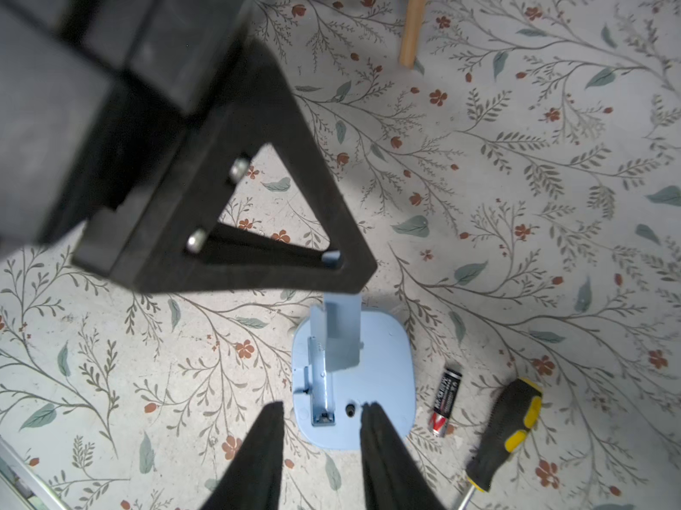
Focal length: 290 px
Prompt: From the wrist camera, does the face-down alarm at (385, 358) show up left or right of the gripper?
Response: Should be right.

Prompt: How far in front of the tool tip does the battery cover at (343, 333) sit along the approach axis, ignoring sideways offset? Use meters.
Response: About 0.03 m along the axis.

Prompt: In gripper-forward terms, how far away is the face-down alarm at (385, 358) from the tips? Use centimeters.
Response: 9 cm or so.

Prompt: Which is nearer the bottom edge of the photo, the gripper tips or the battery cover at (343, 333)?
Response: The gripper tips are nearer the bottom of the photo than the battery cover at (343, 333).

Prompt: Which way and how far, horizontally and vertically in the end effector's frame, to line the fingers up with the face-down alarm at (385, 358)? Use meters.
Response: Go 0.04 m to the right and 0.07 m down.

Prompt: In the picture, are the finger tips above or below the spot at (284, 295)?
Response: In the picture, the finger tips are below the spot at (284, 295).

